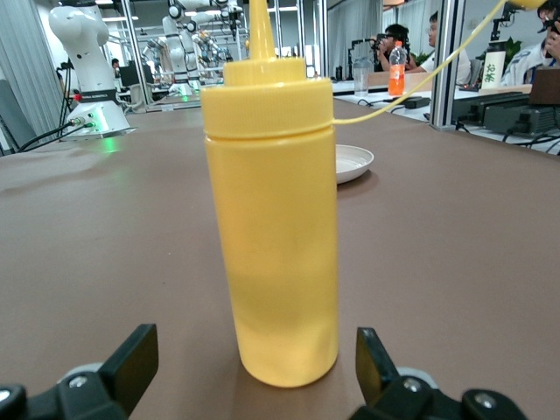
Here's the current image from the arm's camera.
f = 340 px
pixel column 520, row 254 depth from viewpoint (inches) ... 11.6
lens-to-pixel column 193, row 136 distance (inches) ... 39.5
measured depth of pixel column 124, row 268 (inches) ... 13.0
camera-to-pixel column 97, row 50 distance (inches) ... 43.3
